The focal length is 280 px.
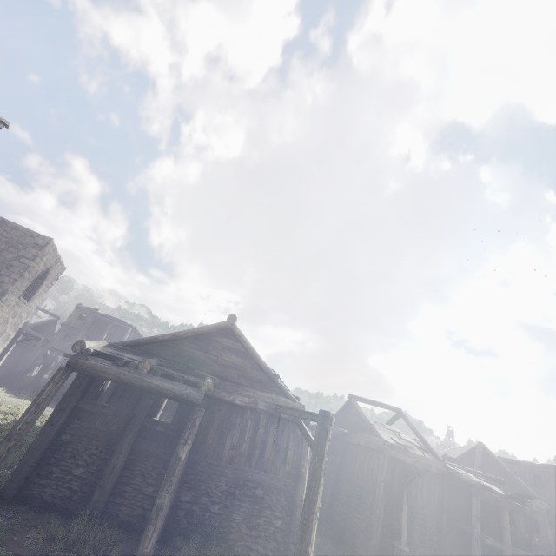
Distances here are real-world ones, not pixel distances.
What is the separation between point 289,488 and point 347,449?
12.8m

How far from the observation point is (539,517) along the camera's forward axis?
2041 cm

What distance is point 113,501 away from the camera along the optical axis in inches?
372

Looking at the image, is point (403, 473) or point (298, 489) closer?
point (298, 489)

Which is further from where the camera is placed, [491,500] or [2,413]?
[2,413]

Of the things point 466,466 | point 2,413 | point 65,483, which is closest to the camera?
point 65,483

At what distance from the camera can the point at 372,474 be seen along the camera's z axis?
18.2m

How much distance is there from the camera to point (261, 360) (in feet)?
42.1

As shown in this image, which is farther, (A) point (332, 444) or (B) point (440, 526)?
(A) point (332, 444)

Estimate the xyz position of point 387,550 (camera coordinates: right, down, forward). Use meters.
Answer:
(6.31, 15.77, 16.09)

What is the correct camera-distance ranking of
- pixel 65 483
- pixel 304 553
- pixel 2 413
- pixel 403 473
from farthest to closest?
pixel 2 413 > pixel 403 473 > pixel 65 483 > pixel 304 553

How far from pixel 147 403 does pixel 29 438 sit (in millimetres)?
12028

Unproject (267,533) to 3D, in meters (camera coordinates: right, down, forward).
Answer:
(-0.40, 9.43, 10.24)

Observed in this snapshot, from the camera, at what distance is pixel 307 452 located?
11.7 meters

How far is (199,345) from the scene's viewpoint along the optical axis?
1249cm

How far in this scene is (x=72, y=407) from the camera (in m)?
10.2

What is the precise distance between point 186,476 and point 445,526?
59.1 ft

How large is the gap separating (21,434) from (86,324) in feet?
99.5

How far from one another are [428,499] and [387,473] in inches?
142

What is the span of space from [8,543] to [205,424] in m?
5.80

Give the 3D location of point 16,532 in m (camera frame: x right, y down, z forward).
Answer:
(-6.82, 6.66, 7.27)

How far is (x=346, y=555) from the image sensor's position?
1594cm

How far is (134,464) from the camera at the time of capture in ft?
32.9
